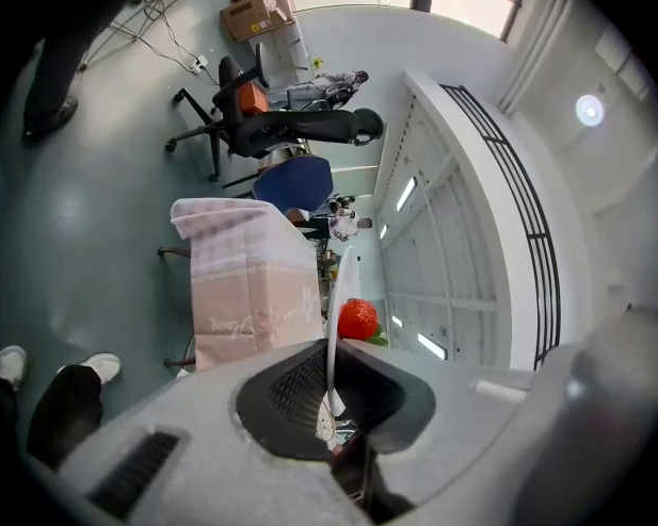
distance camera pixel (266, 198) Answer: roughly 103.1 cm
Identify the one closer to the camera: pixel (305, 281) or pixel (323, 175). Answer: pixel (305, 281)
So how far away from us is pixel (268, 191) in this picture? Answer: roughly 101.0 cm
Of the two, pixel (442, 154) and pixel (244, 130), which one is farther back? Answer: pixel (442, 154)
